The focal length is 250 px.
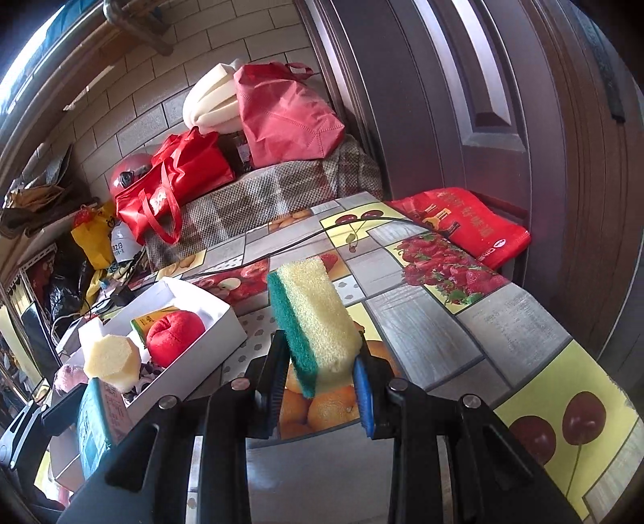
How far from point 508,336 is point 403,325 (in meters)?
0.09

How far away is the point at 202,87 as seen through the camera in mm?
514

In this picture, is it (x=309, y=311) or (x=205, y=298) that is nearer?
(x=309, y=311)

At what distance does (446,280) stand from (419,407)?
0.18 m

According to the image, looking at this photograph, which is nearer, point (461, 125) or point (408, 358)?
point (408, 358)

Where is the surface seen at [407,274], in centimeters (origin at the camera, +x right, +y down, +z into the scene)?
(9.4, 0.2, 25.5)

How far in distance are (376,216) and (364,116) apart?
39.1cm

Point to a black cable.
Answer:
[299,238]

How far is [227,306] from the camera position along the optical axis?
0.23 metres

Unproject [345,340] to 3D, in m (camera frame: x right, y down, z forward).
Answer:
(0.010, 0.027, 0.098)

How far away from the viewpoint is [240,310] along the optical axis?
300mm

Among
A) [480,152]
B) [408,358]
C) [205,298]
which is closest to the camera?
[408,358]

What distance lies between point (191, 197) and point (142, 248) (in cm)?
35.2

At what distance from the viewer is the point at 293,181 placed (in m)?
0.60

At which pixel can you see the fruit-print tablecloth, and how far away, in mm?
(462, 334), 164 mm

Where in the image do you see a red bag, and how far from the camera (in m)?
(467, 225), 0.478 m

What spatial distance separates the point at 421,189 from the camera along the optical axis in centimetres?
64.5

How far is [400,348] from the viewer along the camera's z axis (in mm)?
181

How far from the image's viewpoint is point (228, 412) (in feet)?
0.21

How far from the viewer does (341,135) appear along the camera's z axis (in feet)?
1.74
